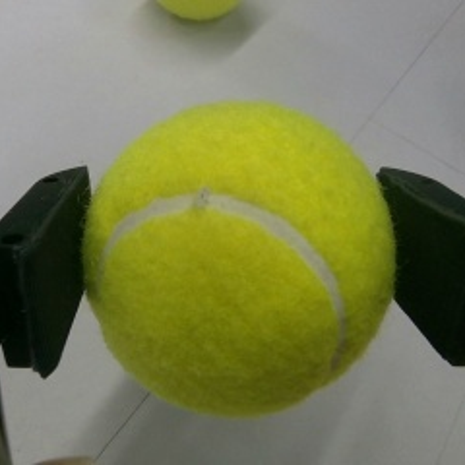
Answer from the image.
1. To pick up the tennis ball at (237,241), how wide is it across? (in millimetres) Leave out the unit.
65
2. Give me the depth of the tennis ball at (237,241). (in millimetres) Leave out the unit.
75
